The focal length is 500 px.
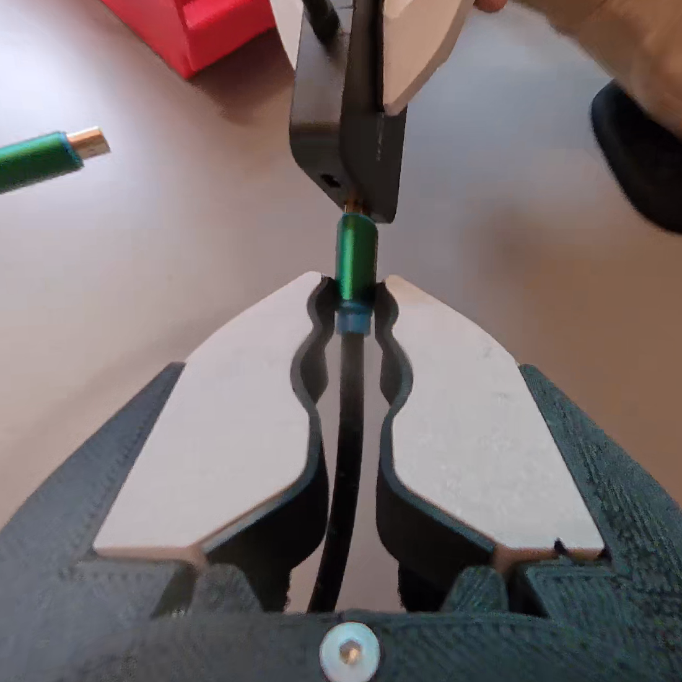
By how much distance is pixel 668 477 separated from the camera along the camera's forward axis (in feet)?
0.901

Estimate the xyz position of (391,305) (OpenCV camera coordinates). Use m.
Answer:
(0.012, -0.009, 0.113)

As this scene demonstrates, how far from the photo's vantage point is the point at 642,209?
1.040ft

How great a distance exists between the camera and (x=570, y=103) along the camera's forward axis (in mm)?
337

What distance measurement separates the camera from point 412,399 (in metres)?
0.087

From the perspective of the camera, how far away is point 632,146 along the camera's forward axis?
31.5cm

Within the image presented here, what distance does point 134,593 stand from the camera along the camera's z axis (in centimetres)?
6.1

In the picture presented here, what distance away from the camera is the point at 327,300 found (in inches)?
4.84

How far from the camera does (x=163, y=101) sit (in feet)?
0.924

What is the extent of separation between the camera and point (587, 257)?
30.5 cm

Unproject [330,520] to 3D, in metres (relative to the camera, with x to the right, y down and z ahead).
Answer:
(-0.002, 0.047, 0.135)

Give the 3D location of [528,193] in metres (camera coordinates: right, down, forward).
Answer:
(0.120, -0.095, 0.310)
